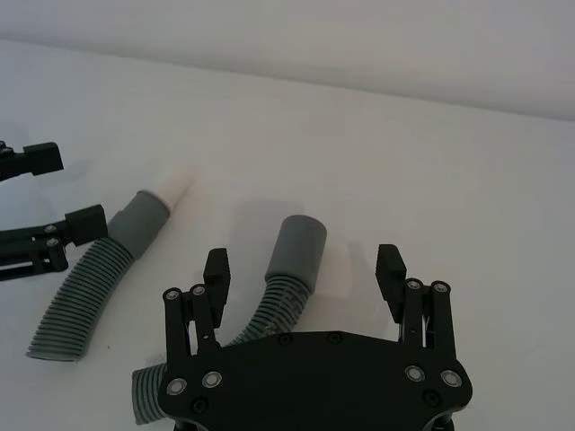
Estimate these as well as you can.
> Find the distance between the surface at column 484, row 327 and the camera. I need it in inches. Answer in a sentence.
From the viewpoint of this photo, the surface at column 484, row 327 is 8 inches away.
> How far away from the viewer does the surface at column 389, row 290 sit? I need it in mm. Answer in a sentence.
The distance from the camera to the surface at column 389, row 290 is 153 millimetres.
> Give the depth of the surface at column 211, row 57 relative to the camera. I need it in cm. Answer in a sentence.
Relative to the camera, the surface at column 211, row 57 sits at a depth of 33 centimetres.
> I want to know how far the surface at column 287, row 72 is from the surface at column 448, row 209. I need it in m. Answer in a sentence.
The direct distance between the surface at column 287, row 72 and the surface at column 448, row 209 works out to 0.19 metres.
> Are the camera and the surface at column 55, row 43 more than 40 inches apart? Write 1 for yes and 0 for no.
0
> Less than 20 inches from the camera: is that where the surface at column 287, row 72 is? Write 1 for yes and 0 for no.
1
